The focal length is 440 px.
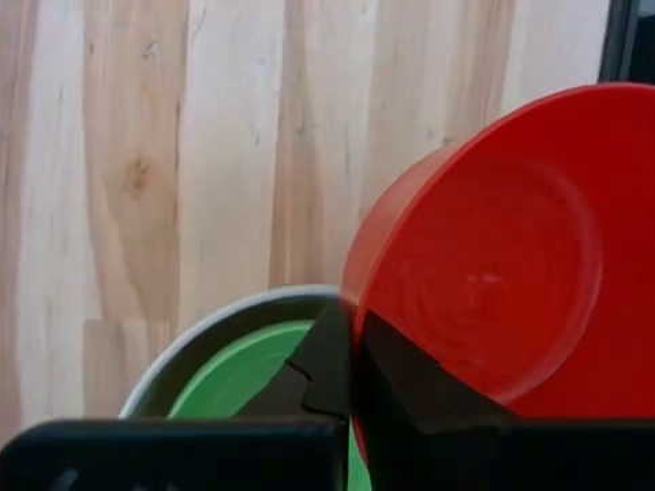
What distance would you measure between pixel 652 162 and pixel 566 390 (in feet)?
0.263

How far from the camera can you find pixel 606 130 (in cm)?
12.7

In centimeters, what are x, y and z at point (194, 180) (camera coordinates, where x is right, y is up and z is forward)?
(-6.3, 3.1, 20.6)

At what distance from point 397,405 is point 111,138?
181mm

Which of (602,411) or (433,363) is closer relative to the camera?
(433,363)

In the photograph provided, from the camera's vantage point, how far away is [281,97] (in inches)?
8.38

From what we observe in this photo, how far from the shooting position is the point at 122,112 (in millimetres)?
193

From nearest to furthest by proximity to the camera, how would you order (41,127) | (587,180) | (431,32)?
(587,180), (41,127), (431,32)

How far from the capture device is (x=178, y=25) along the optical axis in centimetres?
19.5

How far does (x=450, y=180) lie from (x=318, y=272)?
0.104 m

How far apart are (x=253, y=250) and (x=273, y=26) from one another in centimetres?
10.7

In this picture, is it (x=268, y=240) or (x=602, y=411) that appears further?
(x=268, y=240)

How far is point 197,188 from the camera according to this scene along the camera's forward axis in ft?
0.678

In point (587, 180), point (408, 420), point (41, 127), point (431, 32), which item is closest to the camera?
point (408, 420)

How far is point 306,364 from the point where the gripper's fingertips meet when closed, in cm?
3.6

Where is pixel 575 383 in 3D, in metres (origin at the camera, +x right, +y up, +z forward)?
(0.087, -0.049, 0.158)

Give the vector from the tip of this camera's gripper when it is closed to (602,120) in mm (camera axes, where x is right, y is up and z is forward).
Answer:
(71, 55, 15)

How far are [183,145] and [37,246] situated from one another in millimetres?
79

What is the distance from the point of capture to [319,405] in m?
0.061

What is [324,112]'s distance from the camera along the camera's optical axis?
22.0 cm

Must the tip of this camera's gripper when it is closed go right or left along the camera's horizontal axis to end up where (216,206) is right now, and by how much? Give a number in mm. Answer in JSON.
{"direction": "left", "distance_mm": 59}

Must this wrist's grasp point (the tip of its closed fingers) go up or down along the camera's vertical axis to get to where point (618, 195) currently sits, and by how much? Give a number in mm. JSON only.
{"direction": "up", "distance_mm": 36}

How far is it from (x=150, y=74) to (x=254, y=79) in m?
0.047

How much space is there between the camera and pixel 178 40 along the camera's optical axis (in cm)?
19.6

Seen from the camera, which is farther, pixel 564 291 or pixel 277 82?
pixel 277 82

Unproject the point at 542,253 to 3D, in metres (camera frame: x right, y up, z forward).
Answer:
(0.075, -0.003, 0.157)

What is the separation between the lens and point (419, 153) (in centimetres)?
23.9
